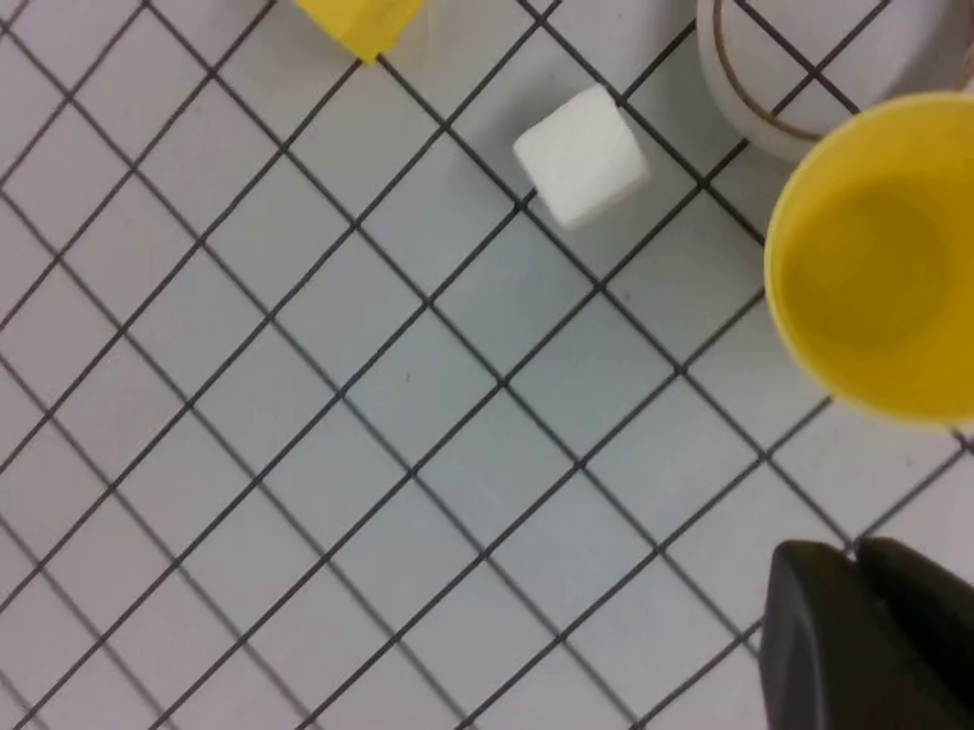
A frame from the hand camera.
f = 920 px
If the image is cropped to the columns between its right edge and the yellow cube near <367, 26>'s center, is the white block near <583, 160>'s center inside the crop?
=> yes
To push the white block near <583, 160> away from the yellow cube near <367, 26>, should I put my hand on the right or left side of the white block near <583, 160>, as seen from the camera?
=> left
